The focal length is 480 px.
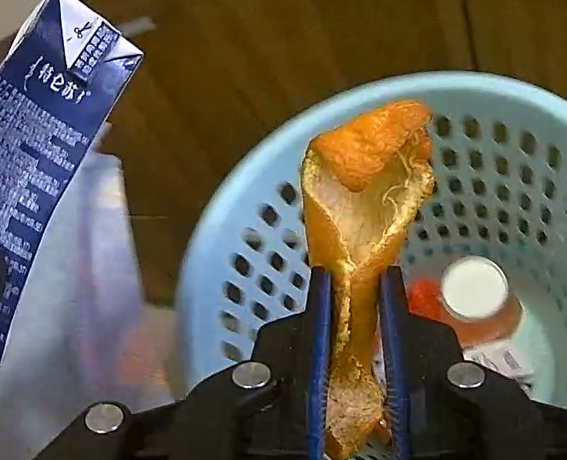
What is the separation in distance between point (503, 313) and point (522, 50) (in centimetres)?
20.1

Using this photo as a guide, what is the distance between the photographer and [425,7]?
11.08 inches

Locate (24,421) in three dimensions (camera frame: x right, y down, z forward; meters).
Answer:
(-0.139, 0.104, 0.210)

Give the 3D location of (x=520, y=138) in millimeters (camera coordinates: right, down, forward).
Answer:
(151, -57, 273)

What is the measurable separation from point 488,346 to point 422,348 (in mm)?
293

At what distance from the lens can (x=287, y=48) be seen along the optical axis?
346 mm

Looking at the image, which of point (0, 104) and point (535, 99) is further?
point (535, 99)

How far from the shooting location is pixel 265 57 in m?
0.361

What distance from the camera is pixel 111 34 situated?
0.127m

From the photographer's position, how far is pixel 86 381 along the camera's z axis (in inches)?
7.89

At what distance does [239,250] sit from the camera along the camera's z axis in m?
0.318

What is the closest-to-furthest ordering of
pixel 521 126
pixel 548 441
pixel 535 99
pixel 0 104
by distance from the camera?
pixel 548 441
pixel 0 104
pixel 535 99
pixel 521 126

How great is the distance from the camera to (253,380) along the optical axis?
8.1cm

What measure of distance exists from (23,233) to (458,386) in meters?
0.116

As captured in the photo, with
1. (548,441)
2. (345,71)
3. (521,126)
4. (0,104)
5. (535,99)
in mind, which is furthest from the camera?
(345,71)

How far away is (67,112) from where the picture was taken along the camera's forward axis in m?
0.123

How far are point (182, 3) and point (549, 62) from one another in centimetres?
27.9

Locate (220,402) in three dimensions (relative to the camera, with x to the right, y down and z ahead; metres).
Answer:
(-0.011, 0.029, 0.077)

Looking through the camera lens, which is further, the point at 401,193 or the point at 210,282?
the point at 210,282

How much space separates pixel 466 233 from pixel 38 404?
35.1cm

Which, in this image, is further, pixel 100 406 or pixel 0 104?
pixel 0 104

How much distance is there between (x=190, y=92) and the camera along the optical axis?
41.9 cm

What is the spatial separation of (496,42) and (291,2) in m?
0.148
